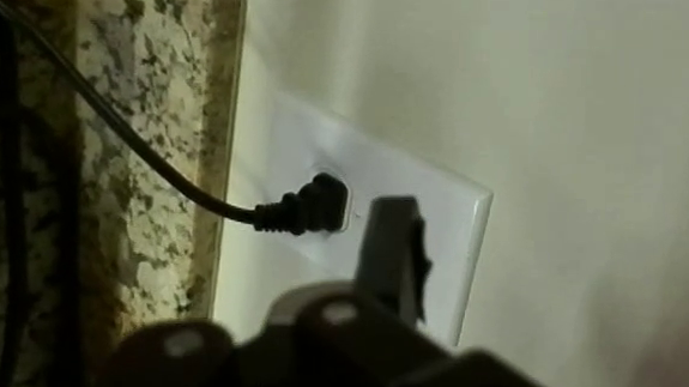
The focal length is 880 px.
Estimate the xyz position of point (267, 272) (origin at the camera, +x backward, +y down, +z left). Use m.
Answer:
(-0.470, 0.041, 0.038)

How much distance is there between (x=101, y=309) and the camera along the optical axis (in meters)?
0.553

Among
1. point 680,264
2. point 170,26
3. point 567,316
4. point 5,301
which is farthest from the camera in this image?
point 5,301

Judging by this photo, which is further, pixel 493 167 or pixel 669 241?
pixel 493 167

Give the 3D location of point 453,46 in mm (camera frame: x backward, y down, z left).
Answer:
(-351, -60, -44)

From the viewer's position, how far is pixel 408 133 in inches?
14.99

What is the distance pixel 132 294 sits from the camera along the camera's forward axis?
20.61 inches

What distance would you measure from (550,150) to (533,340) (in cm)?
8.7

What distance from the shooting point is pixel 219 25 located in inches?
16.51

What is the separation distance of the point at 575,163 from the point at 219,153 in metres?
0.197

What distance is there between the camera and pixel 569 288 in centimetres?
34.6

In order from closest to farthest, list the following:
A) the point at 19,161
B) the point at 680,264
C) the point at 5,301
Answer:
the point at 680,264 < the point at 19,161 < the point at 5,301

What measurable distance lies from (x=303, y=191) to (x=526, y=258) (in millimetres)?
108

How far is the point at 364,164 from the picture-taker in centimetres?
39.9

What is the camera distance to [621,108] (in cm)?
30.8

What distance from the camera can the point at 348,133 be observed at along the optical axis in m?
0.402

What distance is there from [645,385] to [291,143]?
19.7cm

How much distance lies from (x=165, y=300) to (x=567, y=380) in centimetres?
23.6

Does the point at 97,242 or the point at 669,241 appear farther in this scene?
the point at 97,242

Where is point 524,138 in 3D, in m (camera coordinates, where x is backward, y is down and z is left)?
(-0.340, -0.022, -0.071)

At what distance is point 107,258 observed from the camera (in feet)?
1.745
